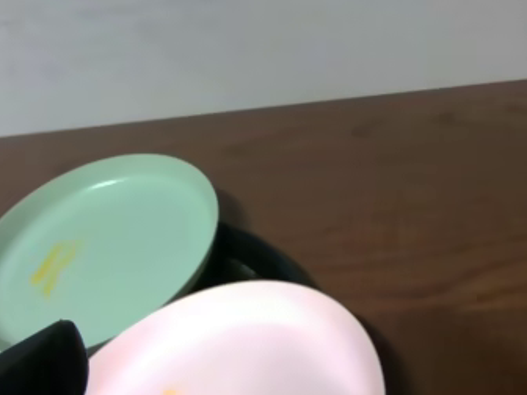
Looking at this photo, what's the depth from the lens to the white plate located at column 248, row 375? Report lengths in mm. Depth: 282 mm.
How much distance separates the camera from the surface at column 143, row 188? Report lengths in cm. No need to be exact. About 44 cm from the camera.
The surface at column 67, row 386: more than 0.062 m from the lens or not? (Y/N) Y.
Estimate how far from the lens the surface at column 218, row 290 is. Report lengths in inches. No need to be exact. 12 in, roughly.
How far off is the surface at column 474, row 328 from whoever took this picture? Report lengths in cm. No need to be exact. I'd estimate 29 cm.
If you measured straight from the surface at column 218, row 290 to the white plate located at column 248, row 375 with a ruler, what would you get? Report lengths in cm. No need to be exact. I get 5 cm.
